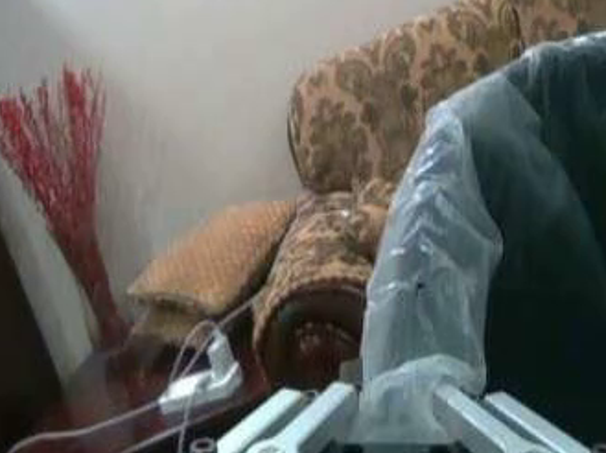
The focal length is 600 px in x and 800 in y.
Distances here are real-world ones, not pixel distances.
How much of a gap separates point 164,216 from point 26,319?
0.622 m

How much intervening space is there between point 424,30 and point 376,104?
9.20 inches

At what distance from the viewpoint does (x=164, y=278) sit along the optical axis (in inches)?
74.56

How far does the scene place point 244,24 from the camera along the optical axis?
2.190 m

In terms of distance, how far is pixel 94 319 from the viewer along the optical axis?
221.0 cm

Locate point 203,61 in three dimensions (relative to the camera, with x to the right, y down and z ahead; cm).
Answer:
(-36.3, -45.9, 222.7)

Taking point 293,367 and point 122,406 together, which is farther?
point 122,406

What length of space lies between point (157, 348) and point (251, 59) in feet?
2.724

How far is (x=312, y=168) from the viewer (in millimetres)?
1937

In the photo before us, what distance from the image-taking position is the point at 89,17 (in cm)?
223.4

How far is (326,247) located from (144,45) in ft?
3.633

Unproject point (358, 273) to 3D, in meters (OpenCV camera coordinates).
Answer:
(0.131, 0.080, 1.408)

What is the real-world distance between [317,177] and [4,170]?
4.129ft

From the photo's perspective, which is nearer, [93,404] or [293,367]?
[293,367]

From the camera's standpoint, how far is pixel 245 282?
178.6cm

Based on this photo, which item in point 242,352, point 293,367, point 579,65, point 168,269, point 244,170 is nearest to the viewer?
point 579,65

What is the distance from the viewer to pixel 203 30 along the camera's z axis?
2.207 metres

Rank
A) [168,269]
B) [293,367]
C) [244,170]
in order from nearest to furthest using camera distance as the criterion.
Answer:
[293,367]
[168,269]
[244,170]

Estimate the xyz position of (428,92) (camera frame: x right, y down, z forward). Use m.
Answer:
(0.395, -0.317, 1.853)

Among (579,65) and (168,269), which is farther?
(168,269)

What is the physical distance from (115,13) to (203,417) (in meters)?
1.243

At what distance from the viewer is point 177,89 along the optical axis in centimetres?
225.4

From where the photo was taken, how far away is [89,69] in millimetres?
2270
